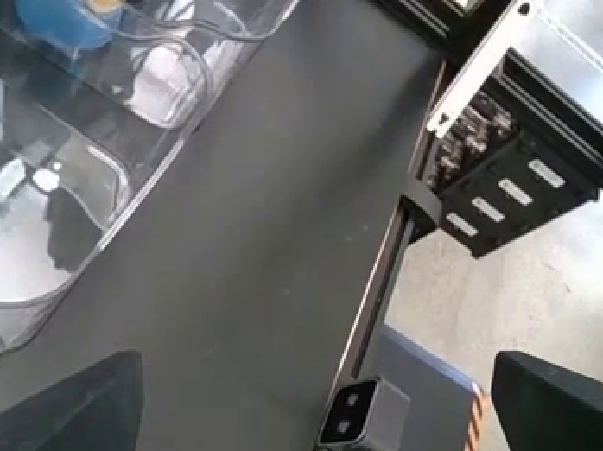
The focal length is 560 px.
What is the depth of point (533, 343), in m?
1.623
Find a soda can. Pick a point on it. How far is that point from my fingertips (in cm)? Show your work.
Where the fingertips would meet: at (320, 380), depth ≈ 11.0 cm
Soda can: at (75, 25), depth ≈ 36.9 cm
Forward = object depth - fingertip depth = 36.9 - 11.0 = 25.9 cm
Right of the fingertips ≈ -13.8 cm
Down from the fingertips ≈ -19.0 cm
Distance = √(forward² + right² + down²) = √(25.9² + (-13.8)² + (-19.0)²) = 35.0 cm
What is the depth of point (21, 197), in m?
0.324
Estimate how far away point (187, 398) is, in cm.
32.4
